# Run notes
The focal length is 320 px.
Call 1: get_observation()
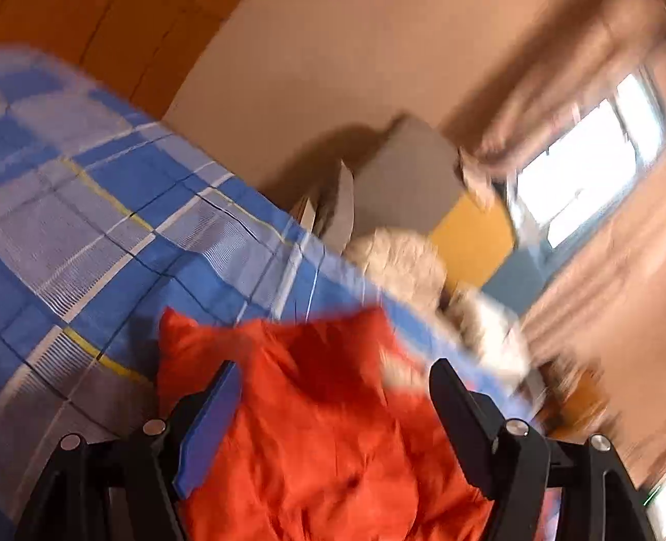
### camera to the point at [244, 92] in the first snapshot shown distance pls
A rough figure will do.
1241 millimeters.

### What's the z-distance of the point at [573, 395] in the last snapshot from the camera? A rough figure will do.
1664 millimeters.

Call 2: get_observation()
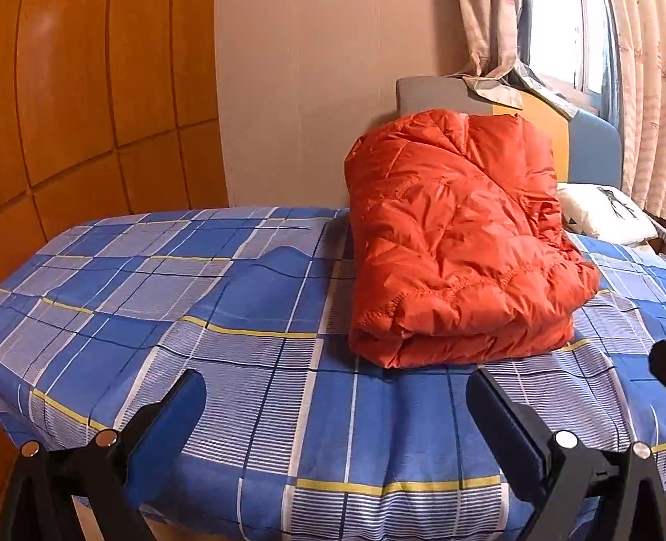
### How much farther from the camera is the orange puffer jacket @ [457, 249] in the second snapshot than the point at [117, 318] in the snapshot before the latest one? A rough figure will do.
50 millimeters.

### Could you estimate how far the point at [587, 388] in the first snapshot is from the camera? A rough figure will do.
1617 millimeters.

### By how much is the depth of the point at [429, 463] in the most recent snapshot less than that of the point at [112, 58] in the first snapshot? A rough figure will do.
443 millimeters.

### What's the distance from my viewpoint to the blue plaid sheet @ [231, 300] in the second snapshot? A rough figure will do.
364 millimeters.

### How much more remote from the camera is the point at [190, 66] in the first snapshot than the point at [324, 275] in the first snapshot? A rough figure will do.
694 millimeters.

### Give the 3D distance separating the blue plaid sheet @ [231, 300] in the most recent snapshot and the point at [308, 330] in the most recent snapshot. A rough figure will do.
107 millimeters.

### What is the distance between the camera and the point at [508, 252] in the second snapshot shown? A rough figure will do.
233 millimeters.

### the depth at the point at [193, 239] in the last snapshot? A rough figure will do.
551 millimeters.

